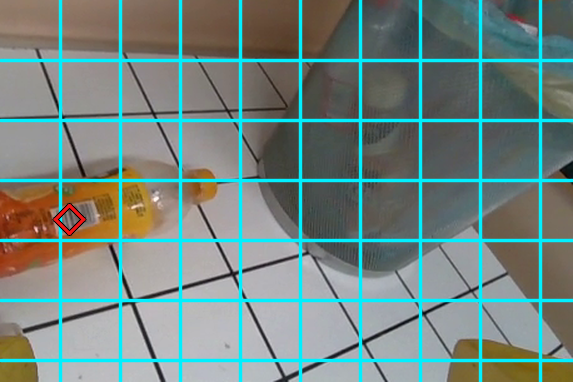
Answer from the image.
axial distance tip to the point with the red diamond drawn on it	0.231m
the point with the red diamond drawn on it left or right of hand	Left
